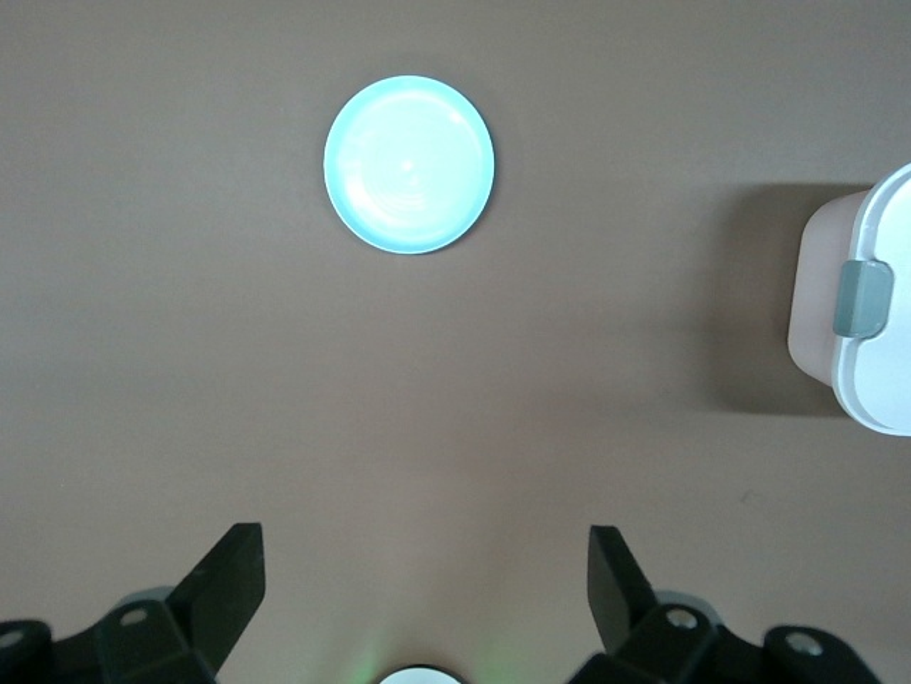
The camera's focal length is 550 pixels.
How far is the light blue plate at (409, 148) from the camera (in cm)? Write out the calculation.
Actual span ≈ 18.4 cm
Opposite edges: (409, 76), (409, 252)
Apparent span = 252 - 76 = 176 px
Depth = focal length * actual span / apparent span = 550 * 18.4 / 176 = 57.5 cm
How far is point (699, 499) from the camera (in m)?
0.660
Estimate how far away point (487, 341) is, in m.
0.641
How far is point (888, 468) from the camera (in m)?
0.639
